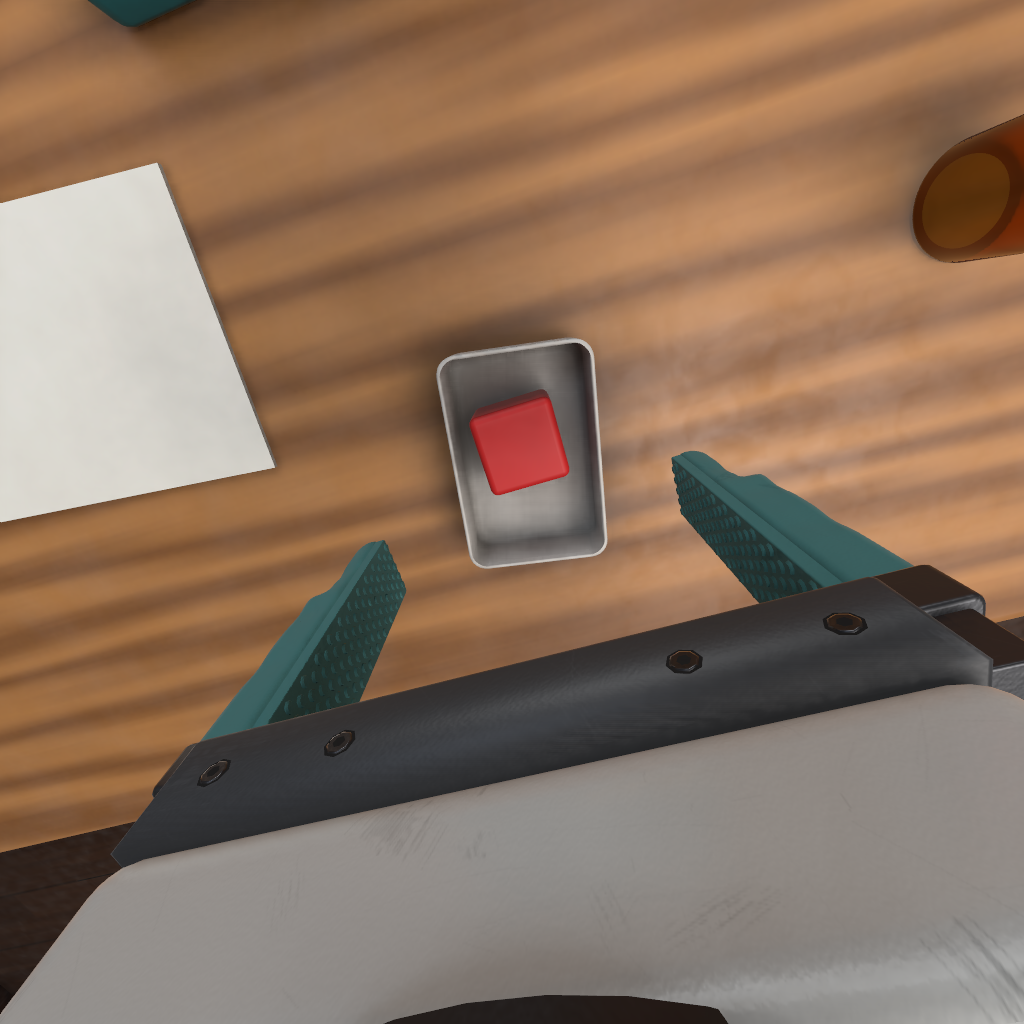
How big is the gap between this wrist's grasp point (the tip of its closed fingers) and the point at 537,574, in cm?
14.4

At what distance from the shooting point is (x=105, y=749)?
0.385 metres

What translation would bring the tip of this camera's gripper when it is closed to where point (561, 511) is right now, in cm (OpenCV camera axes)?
(2.4, -0.6, 12.0)

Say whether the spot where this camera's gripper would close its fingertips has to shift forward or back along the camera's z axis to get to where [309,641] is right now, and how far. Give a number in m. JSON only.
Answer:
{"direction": "back", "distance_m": 0.057}

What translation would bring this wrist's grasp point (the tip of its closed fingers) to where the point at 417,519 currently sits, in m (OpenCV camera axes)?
(-0.068, -0.001, 0.126)

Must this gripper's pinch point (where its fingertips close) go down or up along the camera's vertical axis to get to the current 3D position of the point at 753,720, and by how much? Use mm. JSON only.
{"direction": "down", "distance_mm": 18}

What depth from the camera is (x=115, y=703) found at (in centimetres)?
36.8

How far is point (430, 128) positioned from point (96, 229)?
18.2 centimetres

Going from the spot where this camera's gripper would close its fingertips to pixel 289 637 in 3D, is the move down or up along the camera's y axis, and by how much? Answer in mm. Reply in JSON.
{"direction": "down", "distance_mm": 28}

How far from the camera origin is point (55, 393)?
283 mm

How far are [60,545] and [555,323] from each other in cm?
35.1

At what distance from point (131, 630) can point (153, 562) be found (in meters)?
0.062

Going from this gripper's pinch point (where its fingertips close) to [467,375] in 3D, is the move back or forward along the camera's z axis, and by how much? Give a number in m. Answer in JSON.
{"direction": "forward", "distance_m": 0.092}

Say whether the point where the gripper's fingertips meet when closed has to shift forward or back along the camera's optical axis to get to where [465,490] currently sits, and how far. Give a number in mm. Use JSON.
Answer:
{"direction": "forward", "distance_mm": 99}

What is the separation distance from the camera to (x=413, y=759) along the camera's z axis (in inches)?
2.50

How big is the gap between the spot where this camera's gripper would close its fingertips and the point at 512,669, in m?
0.113

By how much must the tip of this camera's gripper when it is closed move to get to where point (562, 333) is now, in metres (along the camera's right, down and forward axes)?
(0.021, -0.105, 0.085)

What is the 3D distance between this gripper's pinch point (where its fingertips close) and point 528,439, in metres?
0.077

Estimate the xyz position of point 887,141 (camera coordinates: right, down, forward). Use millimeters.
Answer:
(183, -181, 237)

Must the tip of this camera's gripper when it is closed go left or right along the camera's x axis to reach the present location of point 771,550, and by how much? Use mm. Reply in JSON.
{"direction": "right", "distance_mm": 49}
